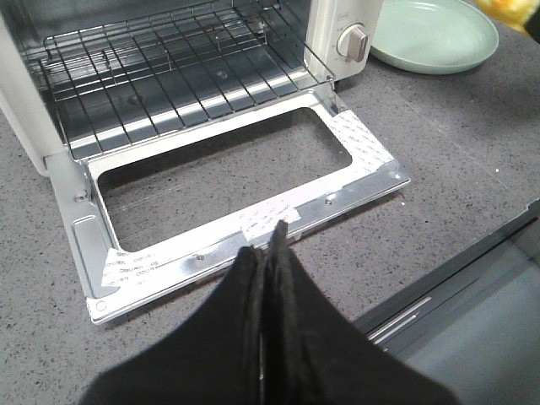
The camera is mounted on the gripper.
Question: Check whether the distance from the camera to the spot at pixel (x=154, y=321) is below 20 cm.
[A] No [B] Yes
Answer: A

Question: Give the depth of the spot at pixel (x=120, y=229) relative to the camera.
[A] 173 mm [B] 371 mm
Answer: B

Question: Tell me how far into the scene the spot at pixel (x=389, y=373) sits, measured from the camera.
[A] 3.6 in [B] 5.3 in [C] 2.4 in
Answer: C

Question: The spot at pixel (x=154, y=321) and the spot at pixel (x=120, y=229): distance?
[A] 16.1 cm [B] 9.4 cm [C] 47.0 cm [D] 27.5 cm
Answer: B

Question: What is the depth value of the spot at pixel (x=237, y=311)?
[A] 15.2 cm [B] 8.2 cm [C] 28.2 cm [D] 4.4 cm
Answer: B

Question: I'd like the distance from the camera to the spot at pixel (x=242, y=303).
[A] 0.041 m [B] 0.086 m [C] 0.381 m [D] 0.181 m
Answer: B

